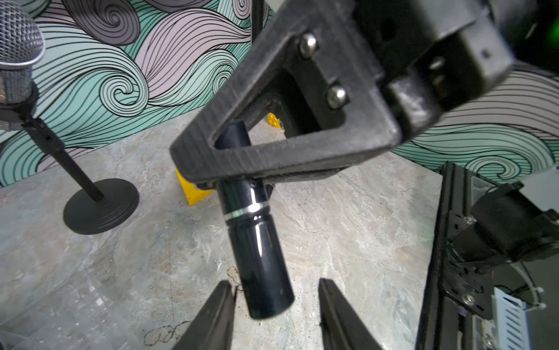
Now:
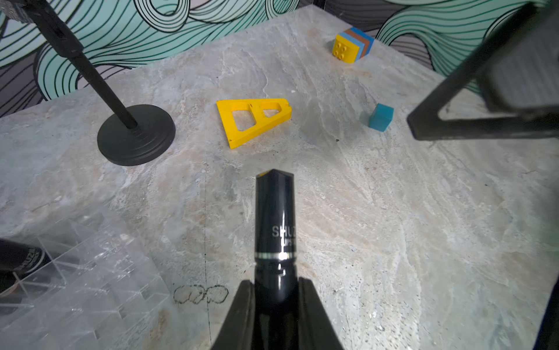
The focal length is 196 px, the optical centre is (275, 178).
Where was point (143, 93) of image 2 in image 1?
[107, 169]
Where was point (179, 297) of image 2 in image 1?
[149, 340]
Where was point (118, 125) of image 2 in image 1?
[85, 199]
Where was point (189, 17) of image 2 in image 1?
[148, 104]
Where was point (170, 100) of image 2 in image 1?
[133, 172]
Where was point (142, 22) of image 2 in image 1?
[106, 111]
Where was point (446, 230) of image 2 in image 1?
[358, 240]
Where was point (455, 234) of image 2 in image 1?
[364, 242]
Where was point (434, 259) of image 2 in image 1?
[352, 262]
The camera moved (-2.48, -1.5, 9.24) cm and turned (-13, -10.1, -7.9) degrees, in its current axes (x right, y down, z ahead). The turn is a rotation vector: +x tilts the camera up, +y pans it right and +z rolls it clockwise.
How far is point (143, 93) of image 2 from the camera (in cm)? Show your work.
In image 1: (107, 169)
Lens distortion: small, but non-square pixels can throw off triangulation
Depth by eye: about 38.1 cm
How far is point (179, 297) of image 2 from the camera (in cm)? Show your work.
In image 1: (149, 340)
Lens distortion: small, but non-square pixels can throw off triangulation
Depth by eye: about 22.1 cm
